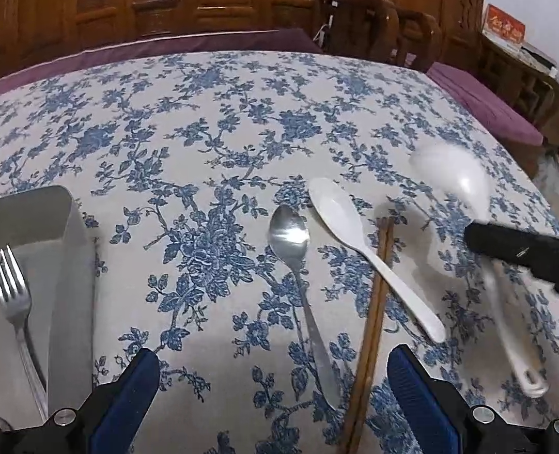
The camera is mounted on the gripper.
> What depth does the camera see point x=510, y=78 at?
around 97.1cm
> Can you measure point x=510, y=78 to point x=321, y=158?
around 128.5cm
> Tell me the distance from the camera to point x=328, y=4.
around 88.6cm
> What depth would a depth sensor at the camera report for point x=29, y=249?
around 19.6cm
> Please tell me the depth of point x=321, y=158 as seen from the camera.
around 30.9cm
